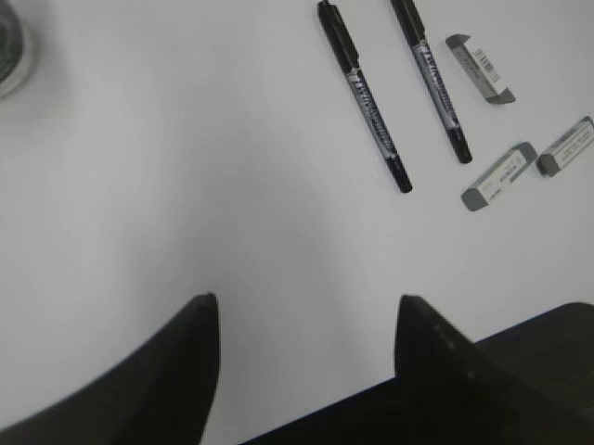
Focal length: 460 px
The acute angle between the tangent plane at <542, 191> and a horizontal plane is 0°.
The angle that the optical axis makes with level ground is 74°.
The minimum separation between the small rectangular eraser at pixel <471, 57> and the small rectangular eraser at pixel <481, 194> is 3.2 cm.
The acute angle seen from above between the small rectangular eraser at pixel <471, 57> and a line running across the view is 46°.
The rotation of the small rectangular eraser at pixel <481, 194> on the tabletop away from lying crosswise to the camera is 40°.
